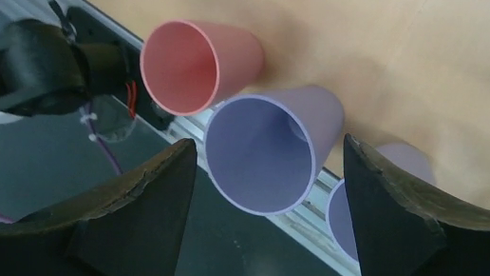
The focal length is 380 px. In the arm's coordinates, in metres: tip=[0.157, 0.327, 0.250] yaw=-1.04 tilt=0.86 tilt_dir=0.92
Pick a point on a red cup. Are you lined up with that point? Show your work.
Red cup: pixel (197, 64)
Going straight down, the gripper lands at: (373, 95)
Gap right in the image ≈ -0.158 m
Gap up in the image ≈ 0.030 m
Image right, in the arm's axes = (cos(yaw), sin(yaw)) = (cos(-1.04), sin(-1.04)) = (0.506, -0.862)
Image up, in the arm's axes = (-sin(yaw), cos(yaw)) = (0.862, 0.506)
Move = gap right × image right + gap up × image up = -0.158 × (0.506, -0.862) + 0.030 × (0.862, 0.506) = (-0.054, 0.151) m
Goal = tip + move = (0.157, 0.327) + (-0.054, 0.151) = (0.103, 0.478) m
Length of the move = √((-0.054)² + 0.151²) = 0.160 m
Lined up (within 0.02 m)? 0.160 ≥ 0.02, so no
